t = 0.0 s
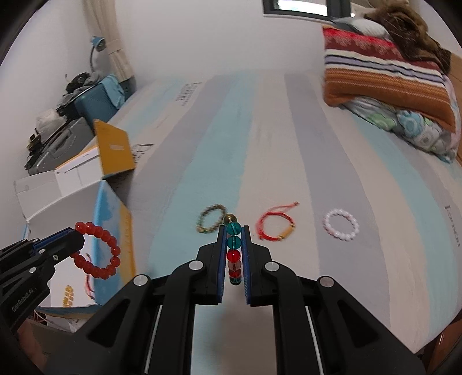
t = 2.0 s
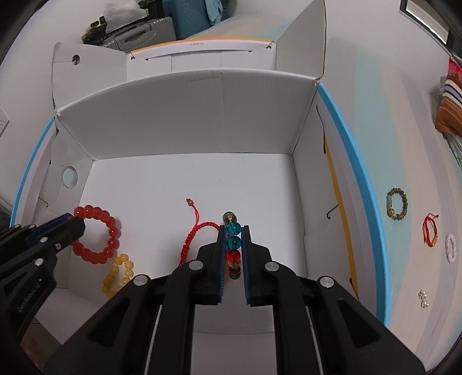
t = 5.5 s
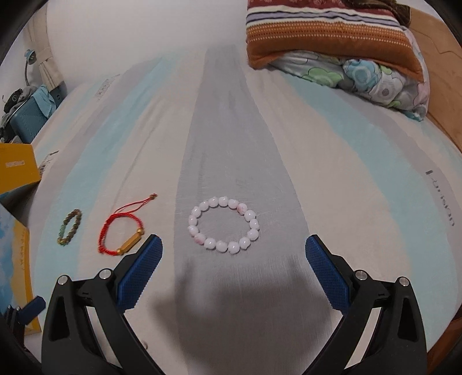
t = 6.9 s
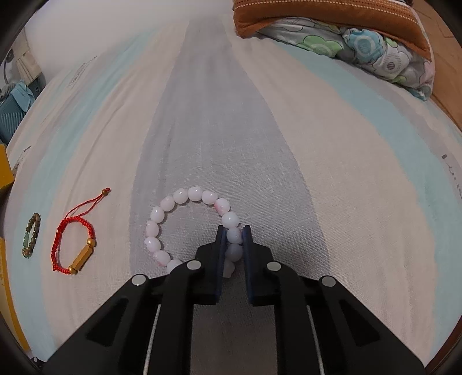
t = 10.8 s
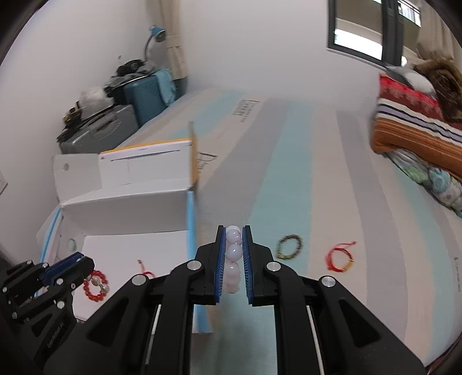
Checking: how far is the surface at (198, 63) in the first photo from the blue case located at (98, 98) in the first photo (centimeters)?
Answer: The distance is about 68.4 cm.
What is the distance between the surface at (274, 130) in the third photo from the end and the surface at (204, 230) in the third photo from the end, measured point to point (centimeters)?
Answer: Straight line: 21.7 cm.
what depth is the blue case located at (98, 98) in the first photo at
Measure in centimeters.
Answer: 75.0 cm from the camera.
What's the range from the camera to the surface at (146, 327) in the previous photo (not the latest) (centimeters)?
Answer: It's 4.8 cm away.
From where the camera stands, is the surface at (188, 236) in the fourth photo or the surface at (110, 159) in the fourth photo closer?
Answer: That's the surface at (188, 236) in the fourth photo.
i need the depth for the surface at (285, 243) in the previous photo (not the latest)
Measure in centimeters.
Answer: Close to 11.8 cm.
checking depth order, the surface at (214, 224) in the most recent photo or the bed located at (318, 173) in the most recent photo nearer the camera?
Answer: The surface at (214, 224) in the most recent photo is nearer the lens.
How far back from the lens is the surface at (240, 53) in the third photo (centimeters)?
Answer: Approximately 65.2 cm.
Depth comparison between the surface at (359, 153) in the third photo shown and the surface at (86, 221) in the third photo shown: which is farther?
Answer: It would be the surface at (359, 153) in the third photo shown.
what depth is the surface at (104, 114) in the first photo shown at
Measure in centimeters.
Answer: It's roughly 83.3 cm from the lens.
